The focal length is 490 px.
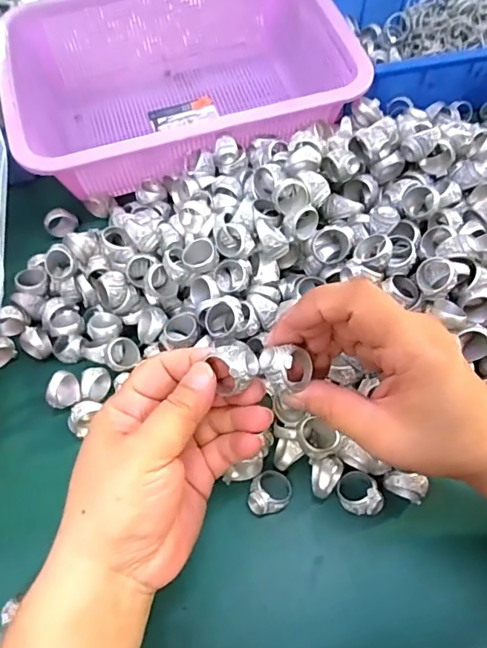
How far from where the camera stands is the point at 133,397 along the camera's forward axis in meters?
0.248

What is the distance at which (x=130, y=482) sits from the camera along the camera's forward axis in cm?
20.7

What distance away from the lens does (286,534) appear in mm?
303

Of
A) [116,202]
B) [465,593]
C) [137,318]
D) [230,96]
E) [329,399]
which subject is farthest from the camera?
[230,96]

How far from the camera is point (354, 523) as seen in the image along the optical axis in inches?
12.10

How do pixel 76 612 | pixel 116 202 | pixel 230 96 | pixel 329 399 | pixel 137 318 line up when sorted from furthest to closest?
pixel 230 96 → pixel 116 202 → pixel 137 318 → pixel 329 399 → pixel 76 612

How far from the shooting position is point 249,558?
29.9 centimetres

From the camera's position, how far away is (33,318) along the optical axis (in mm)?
378

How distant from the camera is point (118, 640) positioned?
0.696 ft

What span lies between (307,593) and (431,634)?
0.072 metres

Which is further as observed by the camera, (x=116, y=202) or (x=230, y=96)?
(x=230, y=96)

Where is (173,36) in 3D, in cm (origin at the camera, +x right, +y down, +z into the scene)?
(-7.8, -31.8, 54.4)

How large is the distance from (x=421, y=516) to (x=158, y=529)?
17.6 cm

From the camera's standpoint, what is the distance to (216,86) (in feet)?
1.695

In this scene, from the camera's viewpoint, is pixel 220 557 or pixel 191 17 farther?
pixel 191 17

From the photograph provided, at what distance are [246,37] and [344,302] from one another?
0.455 m

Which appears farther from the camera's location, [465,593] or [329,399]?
[465,593]

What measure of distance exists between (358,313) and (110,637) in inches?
6.86

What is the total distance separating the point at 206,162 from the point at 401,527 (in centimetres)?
30.3

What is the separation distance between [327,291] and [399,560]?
0.185 meters

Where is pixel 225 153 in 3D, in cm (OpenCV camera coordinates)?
(-1.5, -13.7, 39.4)

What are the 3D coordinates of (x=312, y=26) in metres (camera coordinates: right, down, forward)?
(0.065, -0.281, 0.463)

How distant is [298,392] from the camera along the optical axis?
0.248 m
